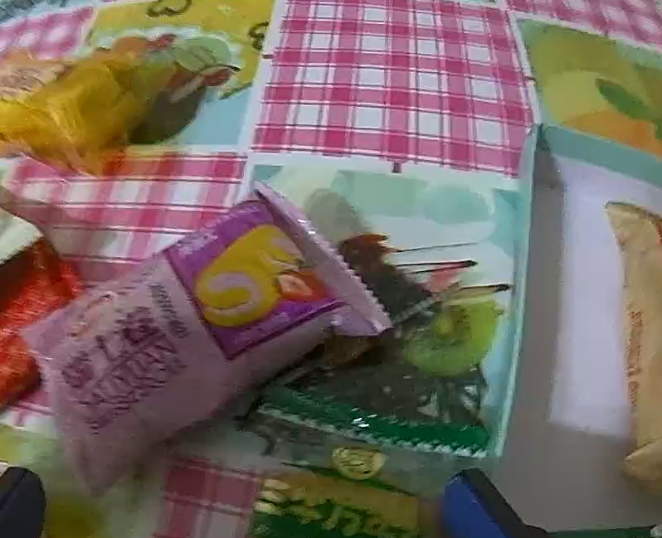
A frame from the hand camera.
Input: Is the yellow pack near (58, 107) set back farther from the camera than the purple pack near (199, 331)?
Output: Yes
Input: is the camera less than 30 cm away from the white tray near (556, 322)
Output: Yes
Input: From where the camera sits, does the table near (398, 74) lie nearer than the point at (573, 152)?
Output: No
